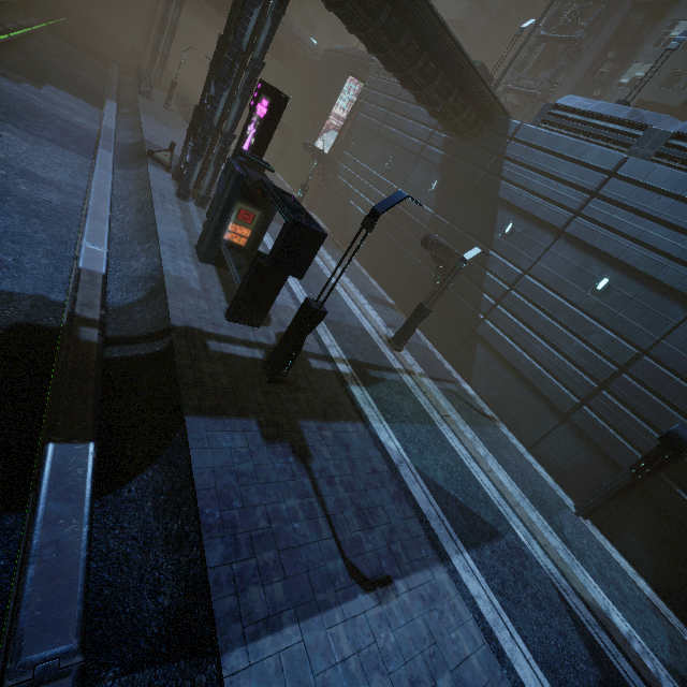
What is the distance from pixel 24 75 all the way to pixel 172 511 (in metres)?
29.7

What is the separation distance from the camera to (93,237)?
10523mm

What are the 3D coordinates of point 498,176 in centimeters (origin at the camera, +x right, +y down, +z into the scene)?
(854, -919, 1891)

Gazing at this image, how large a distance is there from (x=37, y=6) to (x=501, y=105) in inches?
2236

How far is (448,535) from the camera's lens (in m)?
8.36

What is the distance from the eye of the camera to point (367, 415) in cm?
1051

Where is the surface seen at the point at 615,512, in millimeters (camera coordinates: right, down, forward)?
(10280, 6387, 12977)

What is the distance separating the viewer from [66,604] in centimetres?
421

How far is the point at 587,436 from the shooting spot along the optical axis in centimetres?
1390

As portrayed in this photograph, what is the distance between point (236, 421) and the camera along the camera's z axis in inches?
295

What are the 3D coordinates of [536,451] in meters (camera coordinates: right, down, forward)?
(8.60, 4.81, 15.33)

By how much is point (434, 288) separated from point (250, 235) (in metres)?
11.2

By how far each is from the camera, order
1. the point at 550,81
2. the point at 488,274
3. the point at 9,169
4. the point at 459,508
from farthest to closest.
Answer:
the point at 550,81
the point at 488,274
the point at 9,169
the point at 459,508

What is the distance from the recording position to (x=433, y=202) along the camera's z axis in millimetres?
22250

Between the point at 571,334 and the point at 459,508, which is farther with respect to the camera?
the point at 571,334

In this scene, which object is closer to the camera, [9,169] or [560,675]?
[560,675]

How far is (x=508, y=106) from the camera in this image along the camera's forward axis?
106 feet

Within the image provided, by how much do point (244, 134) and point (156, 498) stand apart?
43.7 ft

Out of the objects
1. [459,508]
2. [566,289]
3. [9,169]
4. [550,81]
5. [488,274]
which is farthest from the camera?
[550,81]

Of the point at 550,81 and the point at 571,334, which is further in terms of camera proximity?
the point at 550,81

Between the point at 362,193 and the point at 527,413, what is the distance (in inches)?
819

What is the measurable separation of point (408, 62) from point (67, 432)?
64.5 ft

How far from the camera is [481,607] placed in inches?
284
